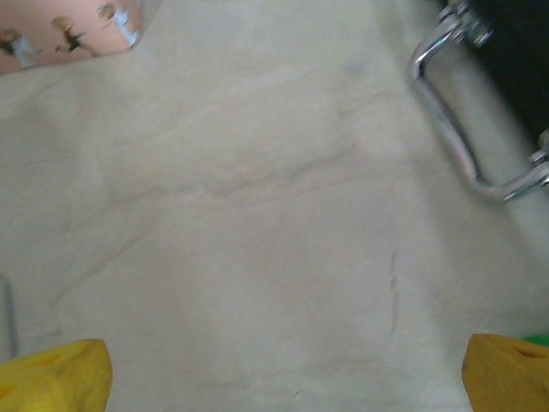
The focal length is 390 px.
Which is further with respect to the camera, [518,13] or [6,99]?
[6,99]

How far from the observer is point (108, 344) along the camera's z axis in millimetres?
211

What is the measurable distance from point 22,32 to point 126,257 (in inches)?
6.48

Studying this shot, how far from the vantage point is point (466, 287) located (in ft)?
0.63

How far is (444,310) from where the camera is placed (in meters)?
0.19

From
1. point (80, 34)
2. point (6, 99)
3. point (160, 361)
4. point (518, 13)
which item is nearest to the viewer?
point (518, 13)

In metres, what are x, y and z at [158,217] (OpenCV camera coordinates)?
(-0.069, 0.007, 0.232)

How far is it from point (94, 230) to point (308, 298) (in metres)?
0.14

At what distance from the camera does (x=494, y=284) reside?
0.19 metres

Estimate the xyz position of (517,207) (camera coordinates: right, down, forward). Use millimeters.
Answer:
(128, 1, 201)

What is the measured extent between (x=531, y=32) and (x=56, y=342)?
0.29 metres

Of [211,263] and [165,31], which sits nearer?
[211,263]

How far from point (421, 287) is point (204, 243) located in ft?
0.39

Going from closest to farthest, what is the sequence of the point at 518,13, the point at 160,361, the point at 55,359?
the point at 55,359 → the point at 518,13 → the point at 160,361

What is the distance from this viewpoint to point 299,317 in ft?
0.66

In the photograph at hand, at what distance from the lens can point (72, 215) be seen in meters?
0.24

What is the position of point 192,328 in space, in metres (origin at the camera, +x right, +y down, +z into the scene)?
(-0.044, 0.066, 0.207)

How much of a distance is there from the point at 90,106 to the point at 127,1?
0.247ft

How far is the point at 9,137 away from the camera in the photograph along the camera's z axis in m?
0.27

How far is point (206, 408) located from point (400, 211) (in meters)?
0.14

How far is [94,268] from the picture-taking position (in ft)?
0.74

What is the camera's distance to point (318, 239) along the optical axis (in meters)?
0.21

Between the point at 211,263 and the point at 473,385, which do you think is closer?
the point at 473,385
